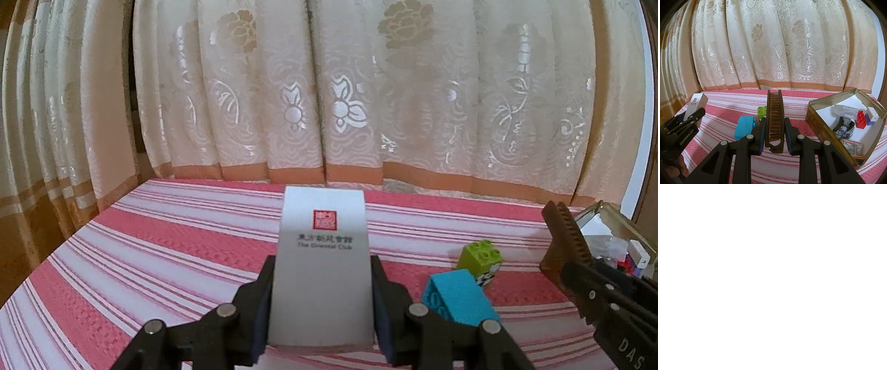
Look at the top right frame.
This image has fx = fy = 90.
Query: The brown comb seen at (x=774, y=118): how wide in inches? Format: JSON
Result: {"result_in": 1.0}
Query: I need the actual distance from the cream curtain seen at (x=773, y=49) to the blue brick seen at (x=744, y=126), not the on-screen one. I need it in inches. Format: JSON
Result: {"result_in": 11.0}
Query: In this image, which is closer: the cream curtain seen at (x=773, y=49) or the dark hair clip seen at (x=844, y=128)? Format: JSON
Result: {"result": "dark hair clip"}
Query: Depth of the pink striped cloth seen at (x=794, y=101) from the viewer in inches? Format: JSON
Result: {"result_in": 11.8}
